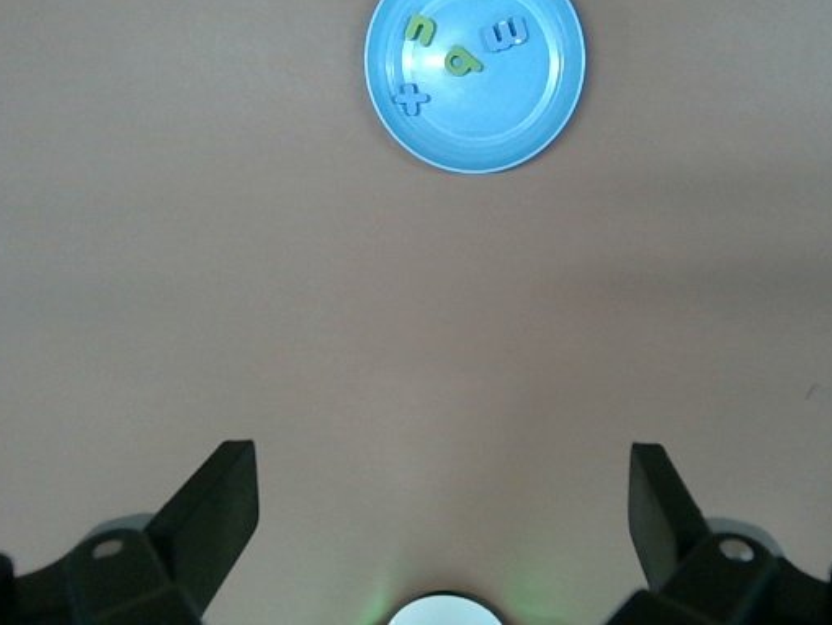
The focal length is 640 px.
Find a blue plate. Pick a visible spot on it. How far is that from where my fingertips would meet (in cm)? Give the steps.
Where the fingertips would meet: pixel (442, 479), depth ~ 16.4 cm
Blue plate: pixel (474, 51), depth ~ 58.5 cm
Ahead = object depth - fingertip depth = 58.5 - 16.4 = 42.1 cm
Right of the fingertips ~ 0.3 cm
Down from the fingertips ~ -23.6 cm
Total distance = sqrt(ahead**2 + right**2 + down**2) = sqrt(42.1**2 + 0.3**2 + (-23.6)**2) = 48.3 cm
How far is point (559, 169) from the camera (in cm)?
60.9
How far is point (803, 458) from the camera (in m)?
0.66
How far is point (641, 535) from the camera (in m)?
0.14
